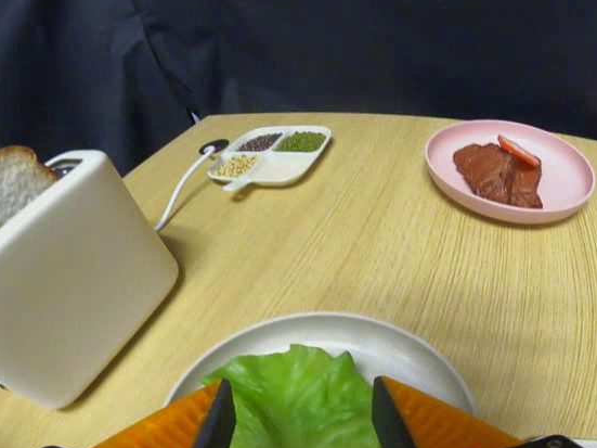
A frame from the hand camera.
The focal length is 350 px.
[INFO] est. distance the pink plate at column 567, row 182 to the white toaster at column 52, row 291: 50.4 cm
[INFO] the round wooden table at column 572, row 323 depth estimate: 20.5 cm
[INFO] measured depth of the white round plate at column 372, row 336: 22.6 cm
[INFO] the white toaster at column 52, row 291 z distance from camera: 20.8 cm
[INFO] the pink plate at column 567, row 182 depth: 31.6 cm
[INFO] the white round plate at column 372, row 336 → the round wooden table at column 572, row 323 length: 16.4 cm
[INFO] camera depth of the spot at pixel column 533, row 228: 29.4 cm
